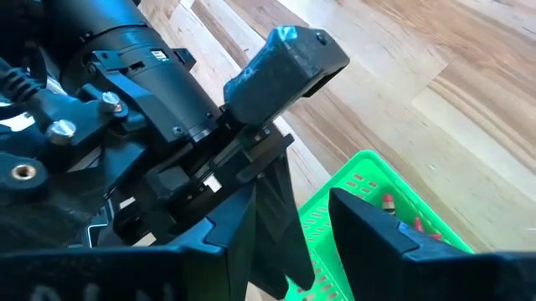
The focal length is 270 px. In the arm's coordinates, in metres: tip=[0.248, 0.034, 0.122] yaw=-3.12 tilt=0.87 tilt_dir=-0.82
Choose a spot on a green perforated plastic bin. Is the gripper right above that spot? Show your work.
Green perforated plastic bin: at (365, 176)
Spot straight below the gripper: (393, 208)
Gap right in the image ~ -0.008 m
Gap up in the image ~ 0.020 m
Image right, in the arm's axes = (cos(yaw), sin(yaw)) = (cos(-3.12), sin(-3.12)) = (-1.000, -0.022)
Image up, in the arm's axes = (-sin(yaw), cos(yaw)) = (0.022, -1.000)
Move = gap right * image right + gap up * image up = -0.008 * (-1.000, -0.022) + 0.020 * (0.022, -1.000) = (0.008, -0.020) m
Target = tip + move = (0.248, 0.034) + (0.008, -0.020) = (0.256, 0.014) m
Distance to move = sqrt(0.008**2 + (-0.020)**2) = 0.022 m
Lined up (within 0.02 m)? 0.022 >= 0.02, so no
